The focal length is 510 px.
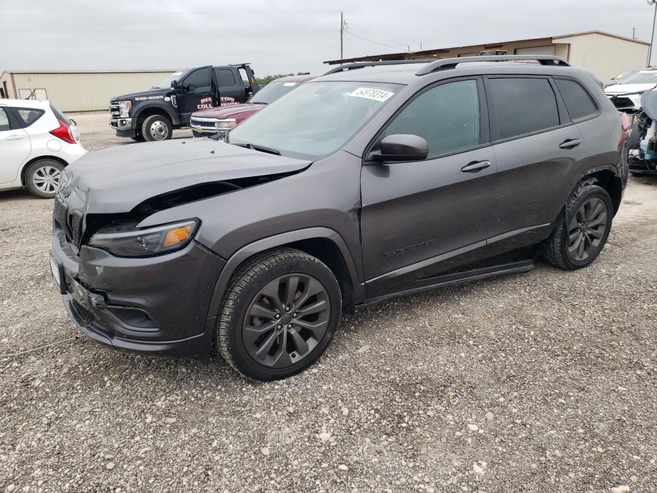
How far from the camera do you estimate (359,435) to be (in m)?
2.50

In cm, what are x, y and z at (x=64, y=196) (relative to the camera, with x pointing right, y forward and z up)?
(-154, 300, 29)

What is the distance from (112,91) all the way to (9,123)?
4438 centimetres

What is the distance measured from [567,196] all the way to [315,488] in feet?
10.2

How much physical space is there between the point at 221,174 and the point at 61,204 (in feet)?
3.62

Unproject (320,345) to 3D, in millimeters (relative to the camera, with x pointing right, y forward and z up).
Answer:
(-50, 3010, -583)

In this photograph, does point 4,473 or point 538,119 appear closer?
point 4,473

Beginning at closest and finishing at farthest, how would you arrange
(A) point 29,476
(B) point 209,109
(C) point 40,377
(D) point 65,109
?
(A) point 29,476
(C) point 40,377
(B) point 209,109
(D) point 65,109

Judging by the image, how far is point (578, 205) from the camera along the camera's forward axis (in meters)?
4.18

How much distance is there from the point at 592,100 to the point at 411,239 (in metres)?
2.27

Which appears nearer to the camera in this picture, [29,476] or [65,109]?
[29,476]

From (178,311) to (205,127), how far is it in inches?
318

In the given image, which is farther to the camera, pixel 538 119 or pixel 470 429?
pixel 538 119

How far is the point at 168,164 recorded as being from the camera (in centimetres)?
286

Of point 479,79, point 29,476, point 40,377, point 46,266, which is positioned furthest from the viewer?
point 46,266

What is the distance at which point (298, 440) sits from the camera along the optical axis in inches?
97.5

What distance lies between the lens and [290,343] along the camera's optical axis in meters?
2.94

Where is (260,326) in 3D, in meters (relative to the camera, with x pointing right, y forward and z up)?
(-0.36, 2.75, -0.43)

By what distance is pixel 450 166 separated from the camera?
3.34 meters

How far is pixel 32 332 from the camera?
3.51m

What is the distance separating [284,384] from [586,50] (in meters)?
30.3

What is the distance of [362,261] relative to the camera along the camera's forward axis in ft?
10.0

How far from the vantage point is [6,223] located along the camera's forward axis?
653 centimetres
